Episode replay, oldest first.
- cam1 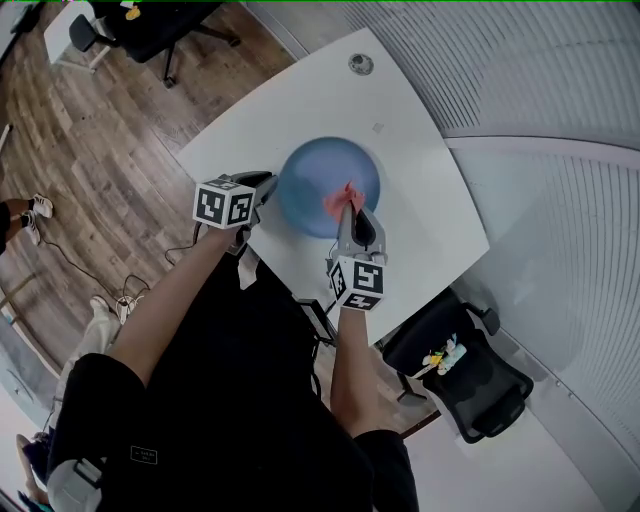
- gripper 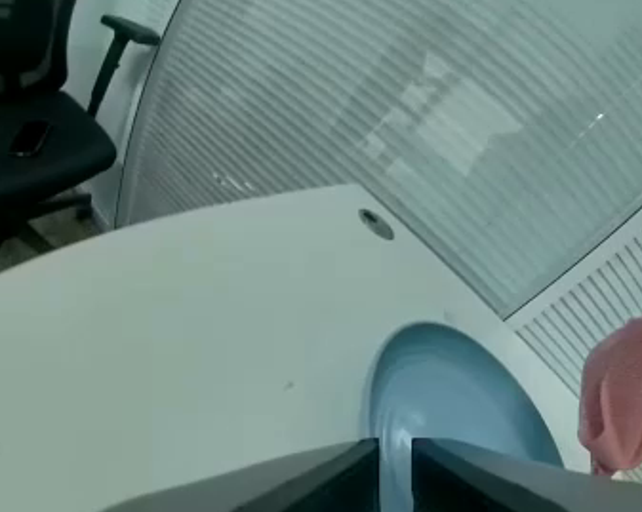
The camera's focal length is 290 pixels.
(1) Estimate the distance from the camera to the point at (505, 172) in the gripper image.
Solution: 416 mm.
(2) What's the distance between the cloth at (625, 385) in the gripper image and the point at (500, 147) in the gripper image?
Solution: 422 mm.
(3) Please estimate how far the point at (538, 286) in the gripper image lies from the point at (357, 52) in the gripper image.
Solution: 543 mm.
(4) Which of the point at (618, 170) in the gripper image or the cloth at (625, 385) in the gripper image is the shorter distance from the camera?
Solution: The cloth at (625, 385) in the gripper image.
